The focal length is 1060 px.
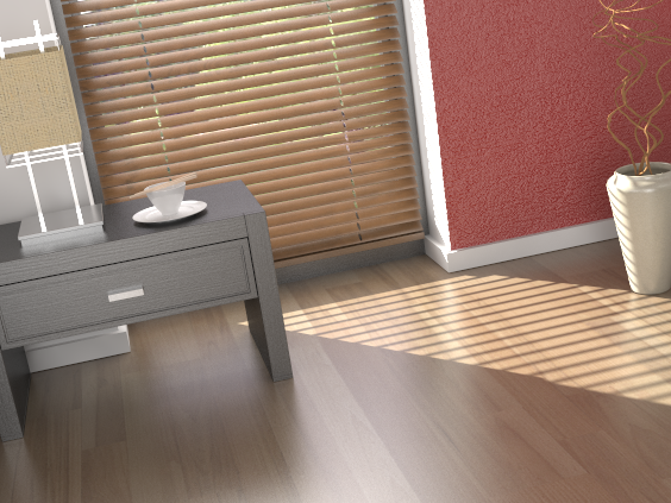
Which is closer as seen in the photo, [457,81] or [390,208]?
[457,81]

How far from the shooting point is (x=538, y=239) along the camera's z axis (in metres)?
3.20

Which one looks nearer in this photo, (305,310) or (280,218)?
(305,310)

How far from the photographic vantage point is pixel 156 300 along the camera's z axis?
244 centimetres

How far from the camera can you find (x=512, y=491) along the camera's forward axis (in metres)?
1.91

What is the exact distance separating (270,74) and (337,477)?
1.44m

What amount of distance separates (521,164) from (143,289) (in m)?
1.27

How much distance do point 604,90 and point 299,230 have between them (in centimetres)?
100

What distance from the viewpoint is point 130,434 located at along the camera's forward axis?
2382mm

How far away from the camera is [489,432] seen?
84.7 inches

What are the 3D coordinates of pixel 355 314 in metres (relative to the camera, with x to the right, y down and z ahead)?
(0.05, 0.18, 2.93)

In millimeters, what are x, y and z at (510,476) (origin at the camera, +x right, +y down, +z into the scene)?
(330, 422, 1967)

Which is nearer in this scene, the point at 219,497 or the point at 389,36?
the point at 219,497

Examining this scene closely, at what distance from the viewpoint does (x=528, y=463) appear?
2006 millimetres

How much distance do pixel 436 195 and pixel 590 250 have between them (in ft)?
1.61

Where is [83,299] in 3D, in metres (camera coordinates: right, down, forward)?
(-0.58, 0.11, 2.41)

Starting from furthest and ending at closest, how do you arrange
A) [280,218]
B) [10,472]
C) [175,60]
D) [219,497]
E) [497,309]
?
[280,218] > [175,60] > [497,309] > [10,472] > [219,497]

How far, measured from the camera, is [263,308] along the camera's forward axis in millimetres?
2502

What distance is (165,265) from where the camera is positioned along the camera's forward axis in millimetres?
2432

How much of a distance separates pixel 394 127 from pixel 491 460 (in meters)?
1.43

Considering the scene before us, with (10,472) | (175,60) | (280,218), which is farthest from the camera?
(280,218)

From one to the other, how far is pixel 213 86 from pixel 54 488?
1.34m

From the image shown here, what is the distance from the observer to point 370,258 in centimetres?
334
